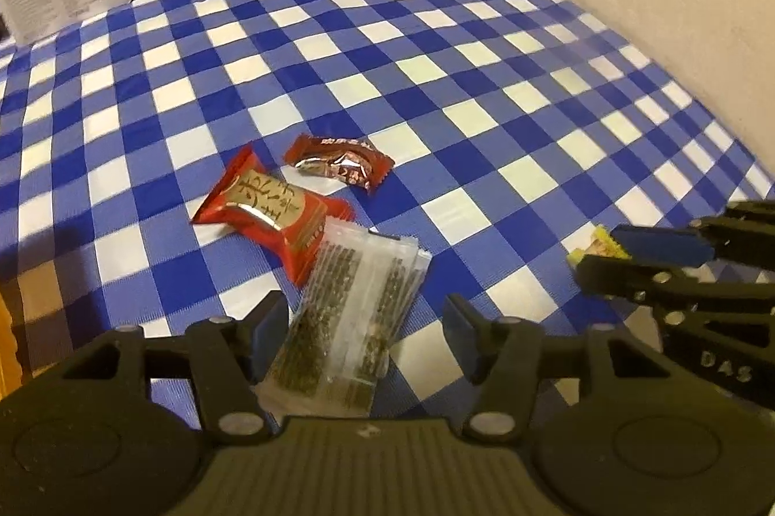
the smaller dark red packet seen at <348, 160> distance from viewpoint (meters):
0.221
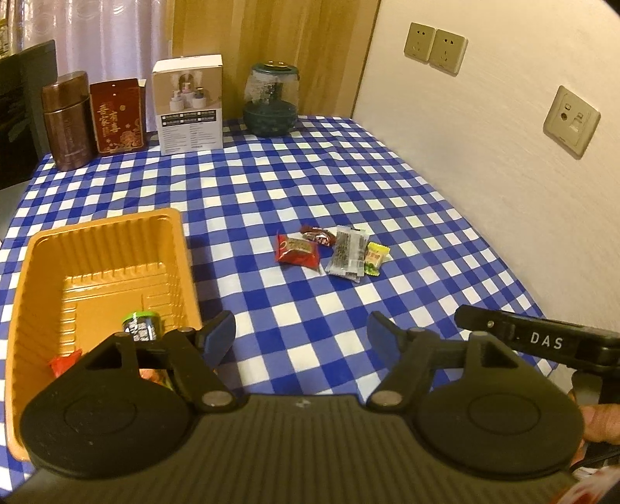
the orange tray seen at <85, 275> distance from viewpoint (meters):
0.303
